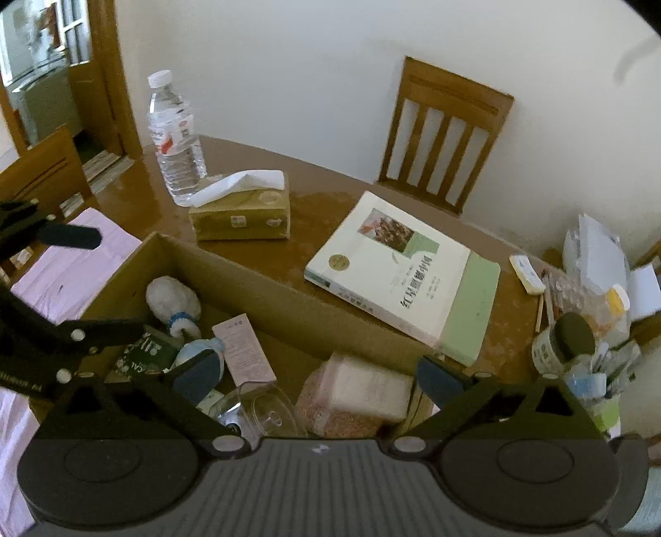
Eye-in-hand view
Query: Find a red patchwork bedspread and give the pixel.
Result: red patchwork bedspread not visible
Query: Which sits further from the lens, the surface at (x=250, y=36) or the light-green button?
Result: not in the image
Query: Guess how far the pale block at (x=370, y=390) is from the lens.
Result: 24.8 centimetres
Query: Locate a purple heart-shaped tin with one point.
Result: not in frame
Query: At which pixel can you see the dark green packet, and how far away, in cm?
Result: (x=145, y=355), 25.9 centimetres
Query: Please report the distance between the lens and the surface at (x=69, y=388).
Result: 6.3 centimetres
